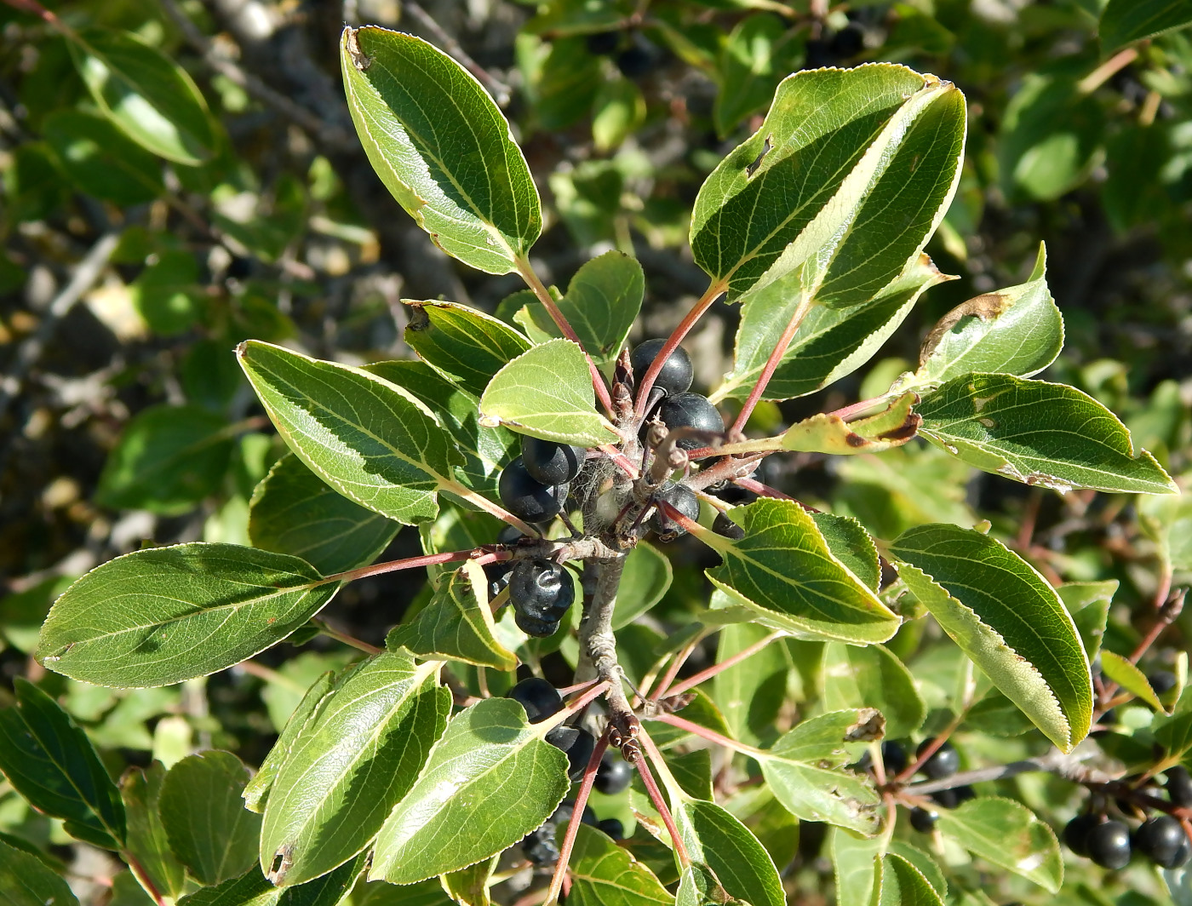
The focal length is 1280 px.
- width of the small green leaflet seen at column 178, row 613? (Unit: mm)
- around 19 mm
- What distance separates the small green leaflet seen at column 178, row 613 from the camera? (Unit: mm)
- around 182 mm
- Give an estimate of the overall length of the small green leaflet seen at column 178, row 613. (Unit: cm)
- around 4.3 cm
